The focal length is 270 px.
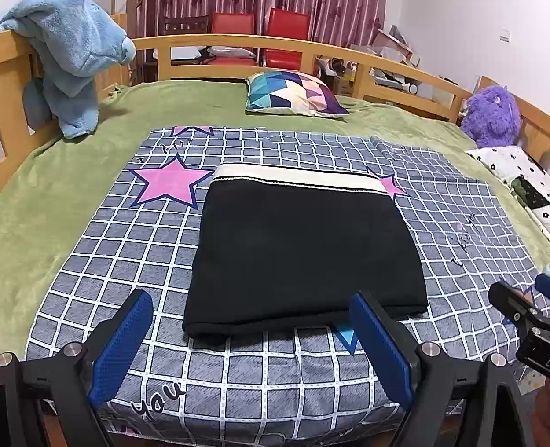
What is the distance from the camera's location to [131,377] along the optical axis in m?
0.230

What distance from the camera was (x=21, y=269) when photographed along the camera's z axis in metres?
0.278

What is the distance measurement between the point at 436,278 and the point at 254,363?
0.331 metres

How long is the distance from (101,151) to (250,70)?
799 mm

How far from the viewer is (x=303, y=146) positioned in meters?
0.680

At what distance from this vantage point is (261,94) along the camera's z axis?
0.872 meters

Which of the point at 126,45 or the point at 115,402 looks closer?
the point at 115,402

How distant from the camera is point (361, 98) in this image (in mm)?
1210

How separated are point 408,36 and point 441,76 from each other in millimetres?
695

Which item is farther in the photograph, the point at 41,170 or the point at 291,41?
the point at 291,41

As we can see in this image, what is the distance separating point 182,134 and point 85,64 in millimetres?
361

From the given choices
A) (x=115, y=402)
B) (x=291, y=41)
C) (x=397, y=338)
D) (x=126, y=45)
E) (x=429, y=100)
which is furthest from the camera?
(x=429, y=100)

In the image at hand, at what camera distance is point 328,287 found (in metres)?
0.317

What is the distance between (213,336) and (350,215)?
0.876ft

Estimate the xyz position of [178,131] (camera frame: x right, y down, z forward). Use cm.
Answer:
(-26.2, -25.3, 68.2)

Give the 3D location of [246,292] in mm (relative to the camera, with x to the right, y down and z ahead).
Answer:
(-31, 77, 295)

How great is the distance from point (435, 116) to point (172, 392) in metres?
1.704

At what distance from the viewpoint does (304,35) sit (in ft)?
6.328

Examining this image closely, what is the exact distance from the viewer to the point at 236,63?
168.4 cm

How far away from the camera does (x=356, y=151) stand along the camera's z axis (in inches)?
27.86

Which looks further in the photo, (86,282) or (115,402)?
(86,282)

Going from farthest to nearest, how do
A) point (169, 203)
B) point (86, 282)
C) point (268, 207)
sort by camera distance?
1. point (169, 203)
2. point (268, 207)
3. point (86, 282)

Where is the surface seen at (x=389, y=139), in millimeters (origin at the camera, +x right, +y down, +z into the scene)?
(413, -295, 879)
